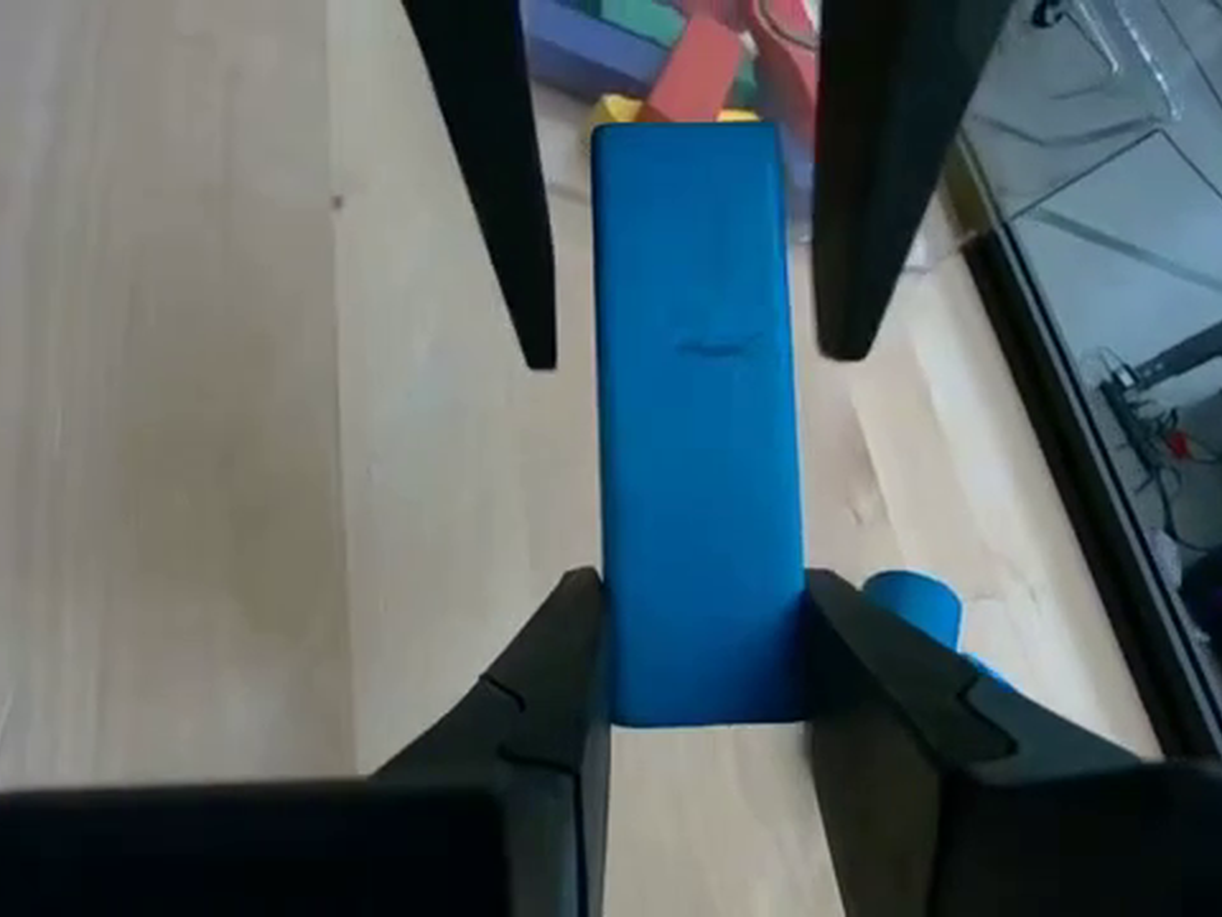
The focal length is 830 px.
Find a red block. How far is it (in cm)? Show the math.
Position in the image: (688, 98)
Opposite edges: (667, 64), (726, 94)
Apparent size = √((726 − 667)² + (94 − 64)²) = 66 px
Physical size ≈ 2.3 cm
Depth = focal length × physical size / apparent size = 830 × 2.3 / 66 = 28.9 cm
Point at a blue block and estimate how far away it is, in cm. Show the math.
Position in the image: (698, 406)
Opposite edges: (684, 125), (710, 725)
Apparent size = √((710 − 684)² + (725 − 125)²) = 601 px
Physical size ≈ 7.4 cm
Depth = focal length × physical size / apparent size = 830 × 7.4 / 601 = 10.2 cm
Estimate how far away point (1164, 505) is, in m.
2.221
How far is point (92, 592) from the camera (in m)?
0.161
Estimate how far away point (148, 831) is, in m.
0.036
